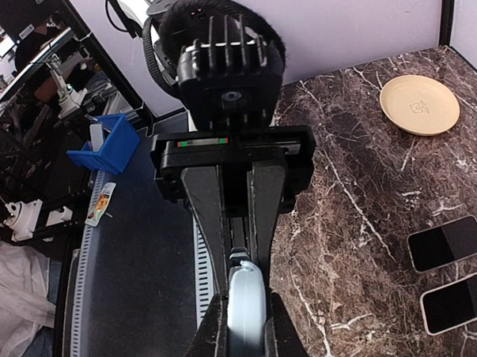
The phone at (437, 246), left of the hand or right of it? Answer: Right.
How far away along the pointing direction is the phone at (437, 246) from the gripper fingertips? Roughly is fine. Answer: Roughly 22 cm.
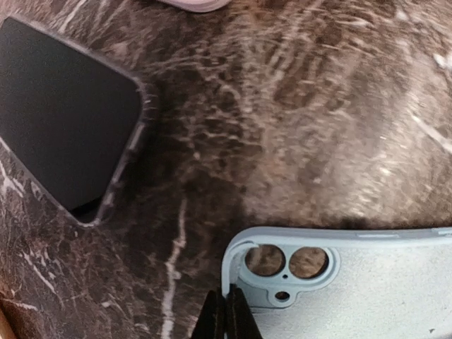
The phone at (78, 114), left of the hand or right of it? Answer: Left.
How far away along the pointing direction is the phone at (78, 114) from the gripper fingertips? Roughly is fine. Answer: Roughly 3 cm.
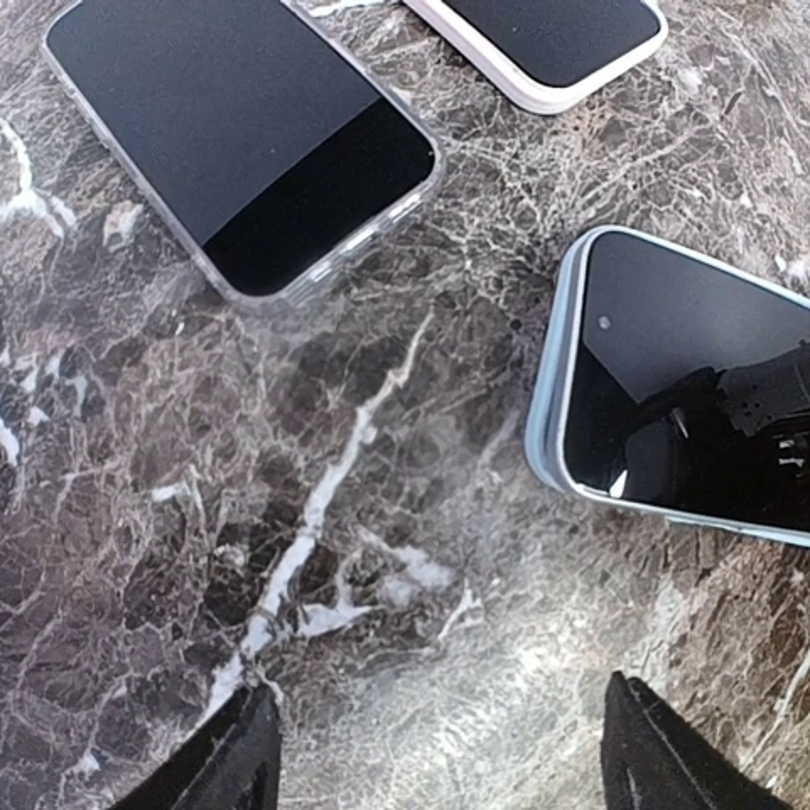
The phone at (275, 159), left of the hand or right of it? Answer: Left.
How far away along the pointing direction is the phone at (275, 159) from the gripper fingertips? Roughly is fine. Answer: Roughly 10 cm.
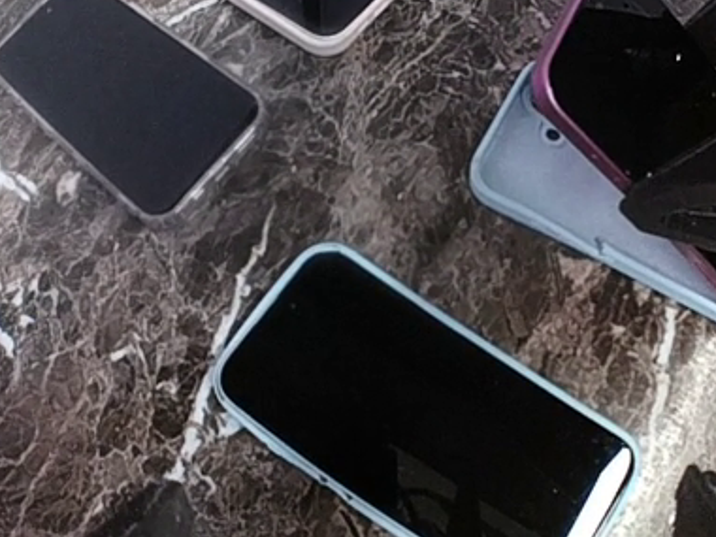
The phone case at (257, 430), left of the hand or right of it? Answer: Left.
How far away along the pointing direction is the phone case at (257, 430) from the gripper fingertips? Roughly is fine. Answer: Roughly 10 cm.
